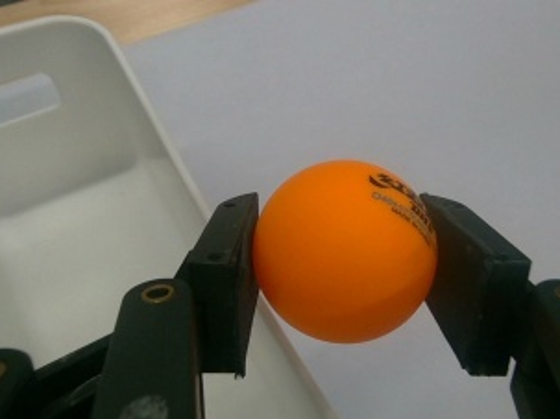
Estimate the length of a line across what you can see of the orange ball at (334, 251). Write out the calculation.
Real size ≈ 4.0 cm
Opposite edges: (254, 251), (435, 251)
Size in pixels = 435 - 254 = 181 px
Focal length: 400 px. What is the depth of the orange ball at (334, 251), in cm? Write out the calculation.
Depth = focal length * real size / size in pixels = 400 * 4.0 / 181 = 8.8 cm
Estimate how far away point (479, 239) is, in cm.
8.0
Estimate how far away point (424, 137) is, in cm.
28.4
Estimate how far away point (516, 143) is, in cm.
29.0
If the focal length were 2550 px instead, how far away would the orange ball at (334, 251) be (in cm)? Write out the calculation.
Depth = focal length * real size / size in pixels = 2550 * 4.0 / 181 = 56.4 cm
